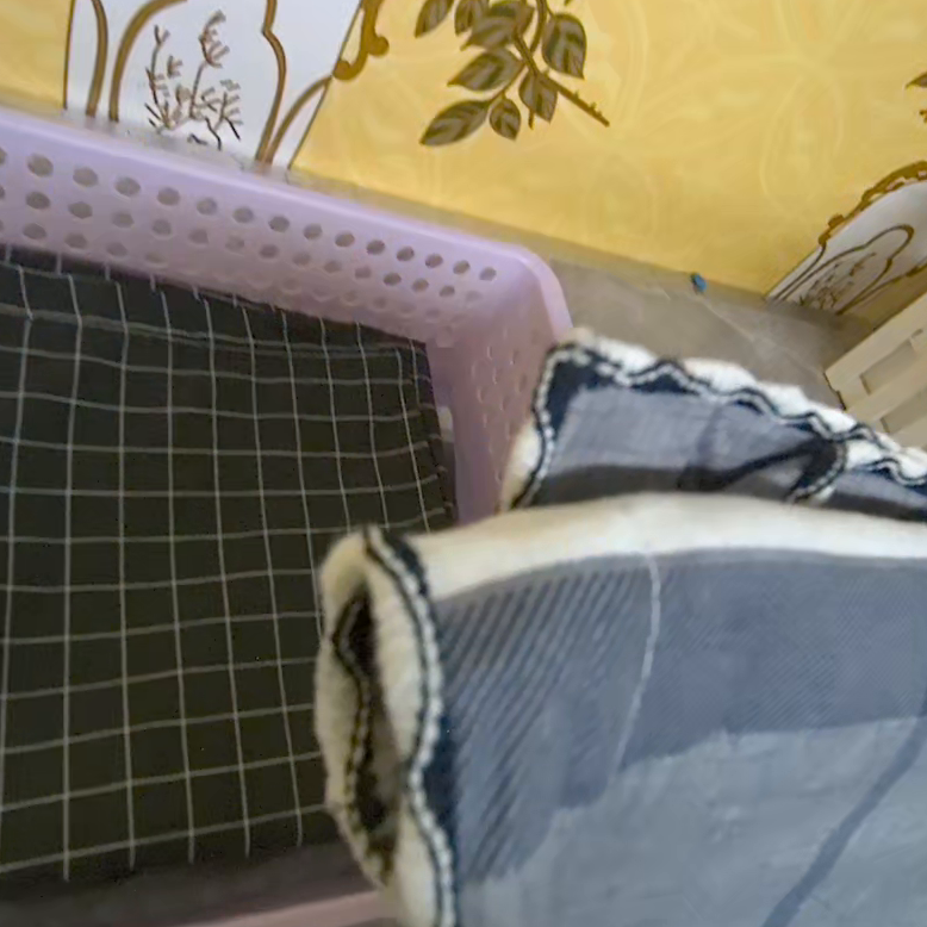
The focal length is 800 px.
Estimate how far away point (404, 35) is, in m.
0.424
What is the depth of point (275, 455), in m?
0.326
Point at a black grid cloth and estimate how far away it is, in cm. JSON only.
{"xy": [132, 441], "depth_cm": 30.0}
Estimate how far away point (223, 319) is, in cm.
33.8
